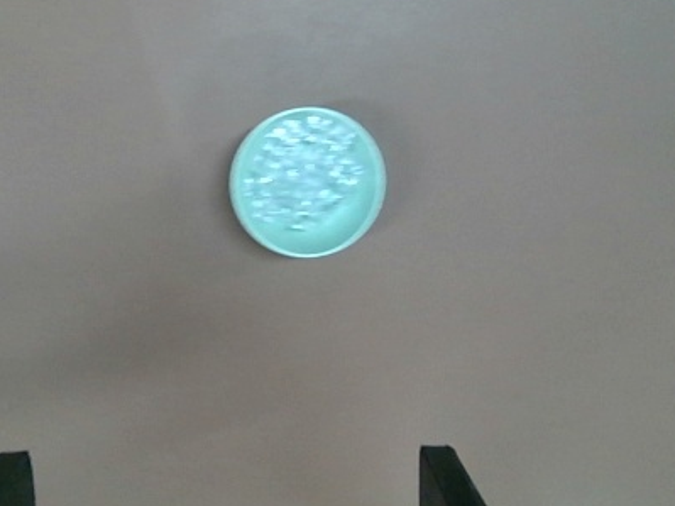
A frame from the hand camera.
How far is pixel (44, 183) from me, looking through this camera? ~23.5in
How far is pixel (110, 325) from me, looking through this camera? ~25.1in
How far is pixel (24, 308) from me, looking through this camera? ~24.4in
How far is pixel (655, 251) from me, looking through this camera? ~27.7in
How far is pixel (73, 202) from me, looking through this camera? ~23.8in
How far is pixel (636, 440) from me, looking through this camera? ~29.7in
